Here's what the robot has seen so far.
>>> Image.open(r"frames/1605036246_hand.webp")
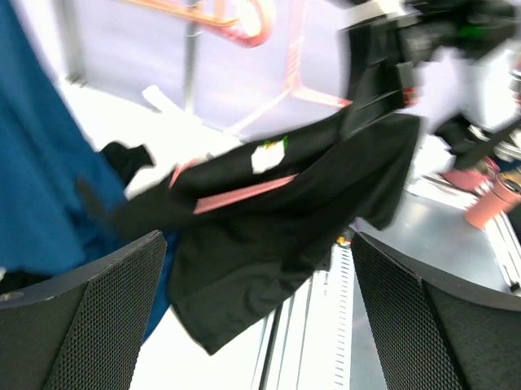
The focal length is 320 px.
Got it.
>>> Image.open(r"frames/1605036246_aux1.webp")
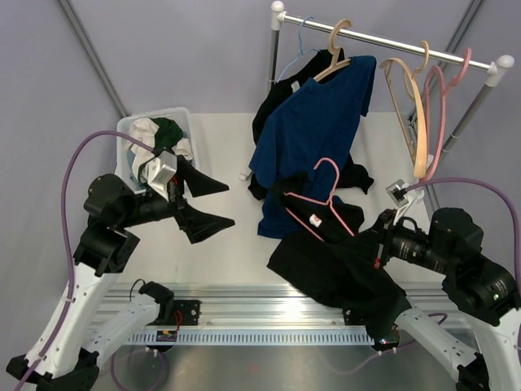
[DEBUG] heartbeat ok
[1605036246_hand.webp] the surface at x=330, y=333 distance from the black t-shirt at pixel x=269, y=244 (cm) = 19.4
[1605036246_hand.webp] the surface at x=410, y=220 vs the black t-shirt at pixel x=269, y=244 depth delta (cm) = 17.6
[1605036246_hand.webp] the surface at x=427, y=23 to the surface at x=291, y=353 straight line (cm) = 49.4
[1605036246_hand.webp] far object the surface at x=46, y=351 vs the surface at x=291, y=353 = surface at x=291, y=353
